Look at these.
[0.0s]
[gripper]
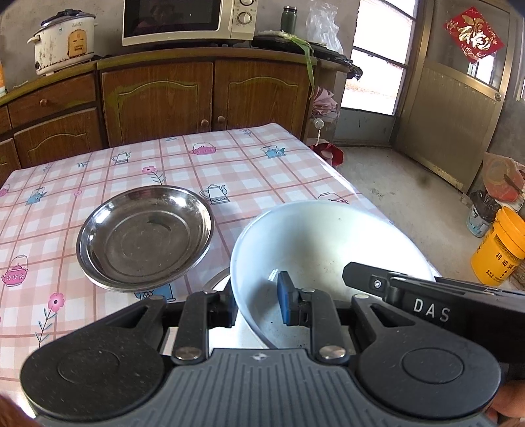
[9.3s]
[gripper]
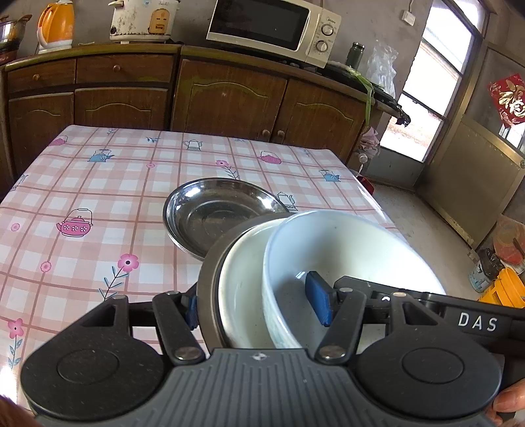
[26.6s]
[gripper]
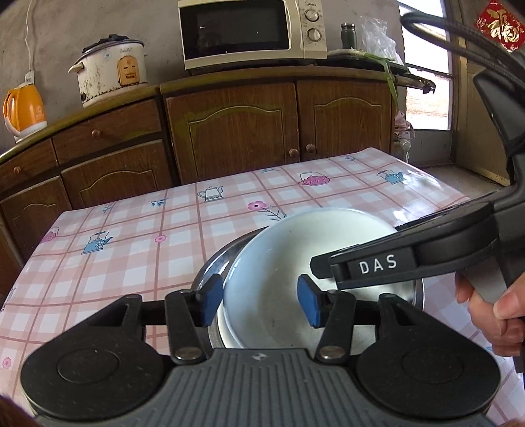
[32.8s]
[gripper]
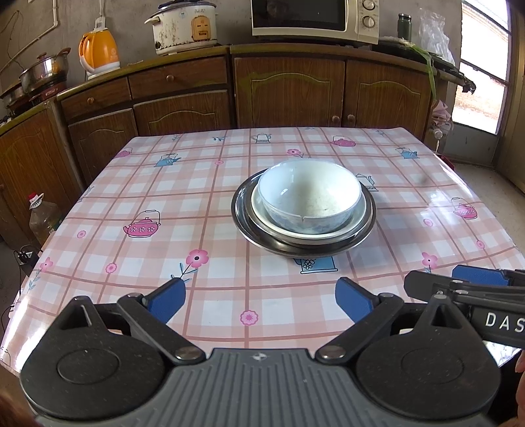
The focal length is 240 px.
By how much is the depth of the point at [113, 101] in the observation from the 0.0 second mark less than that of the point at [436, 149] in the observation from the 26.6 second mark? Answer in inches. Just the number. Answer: 41.5
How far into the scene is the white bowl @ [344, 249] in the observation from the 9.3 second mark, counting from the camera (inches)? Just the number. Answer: 6.7
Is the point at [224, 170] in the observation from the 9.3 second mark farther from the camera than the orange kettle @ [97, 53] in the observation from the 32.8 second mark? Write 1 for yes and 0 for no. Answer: 0
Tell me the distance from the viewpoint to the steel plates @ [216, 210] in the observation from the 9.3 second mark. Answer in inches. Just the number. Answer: 17.0
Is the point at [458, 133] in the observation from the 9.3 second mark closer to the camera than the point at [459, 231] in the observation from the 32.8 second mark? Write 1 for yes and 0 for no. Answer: 0
